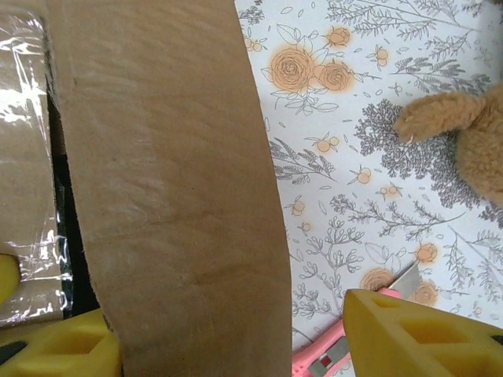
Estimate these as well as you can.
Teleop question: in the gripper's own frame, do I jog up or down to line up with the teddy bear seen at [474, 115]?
up

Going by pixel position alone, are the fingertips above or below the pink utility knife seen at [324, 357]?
above

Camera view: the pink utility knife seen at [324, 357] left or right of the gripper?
right

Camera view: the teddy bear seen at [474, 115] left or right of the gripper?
right

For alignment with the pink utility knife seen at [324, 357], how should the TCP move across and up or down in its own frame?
right 0.061 m; down 0.174 m

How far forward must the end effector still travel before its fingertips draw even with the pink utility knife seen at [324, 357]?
about 0.107 m

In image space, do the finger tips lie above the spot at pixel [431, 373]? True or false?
true

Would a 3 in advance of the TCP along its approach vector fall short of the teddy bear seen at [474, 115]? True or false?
true

